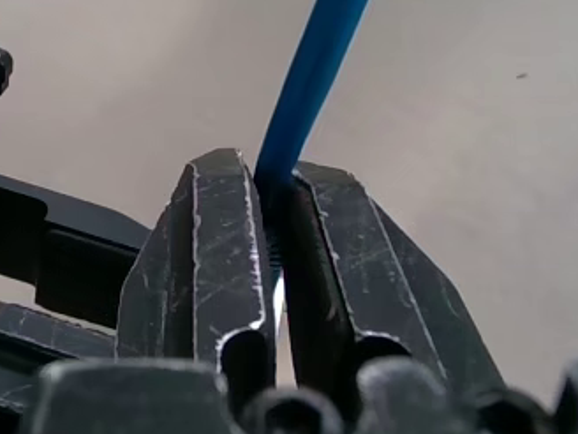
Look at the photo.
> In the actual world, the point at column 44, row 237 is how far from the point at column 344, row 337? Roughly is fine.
8 centimeters.
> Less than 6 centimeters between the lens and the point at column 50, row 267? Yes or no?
No.
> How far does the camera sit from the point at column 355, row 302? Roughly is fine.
7 centimeters.
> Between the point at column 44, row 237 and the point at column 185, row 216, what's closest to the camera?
The point at column 185, row 216.
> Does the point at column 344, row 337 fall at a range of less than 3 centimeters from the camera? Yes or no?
No.
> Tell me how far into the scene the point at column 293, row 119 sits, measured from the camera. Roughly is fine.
8 centimeters.
